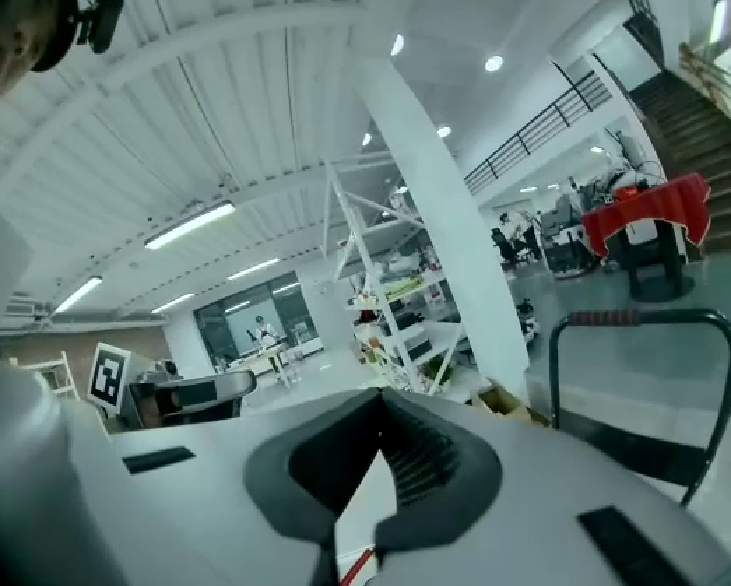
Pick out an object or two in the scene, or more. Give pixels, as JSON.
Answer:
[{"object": "cart handle", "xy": [639, 322]}]

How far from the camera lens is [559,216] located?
2095 mm

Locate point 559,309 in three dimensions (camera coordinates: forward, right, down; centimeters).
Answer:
(164.0, 195.1, 18.5)

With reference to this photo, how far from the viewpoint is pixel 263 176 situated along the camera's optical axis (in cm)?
231.9

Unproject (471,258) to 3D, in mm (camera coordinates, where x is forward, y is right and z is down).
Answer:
(1085, 593, -195)

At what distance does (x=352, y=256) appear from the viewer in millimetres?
1676

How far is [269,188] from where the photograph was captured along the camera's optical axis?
243.6cm

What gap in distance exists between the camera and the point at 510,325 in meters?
1.08

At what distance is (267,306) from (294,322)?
2.716 ft

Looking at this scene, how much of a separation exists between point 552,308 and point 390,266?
1.85 m

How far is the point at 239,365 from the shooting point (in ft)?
11.37

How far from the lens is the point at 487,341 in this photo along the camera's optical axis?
1.11 meters

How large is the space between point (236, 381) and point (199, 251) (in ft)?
14.05

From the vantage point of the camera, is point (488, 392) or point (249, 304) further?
point (249, 304)

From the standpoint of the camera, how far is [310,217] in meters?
4.04

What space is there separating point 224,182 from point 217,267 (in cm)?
276.8

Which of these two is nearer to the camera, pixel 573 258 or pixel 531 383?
pixel 531 383

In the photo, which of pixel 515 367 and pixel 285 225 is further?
pixel 285 225
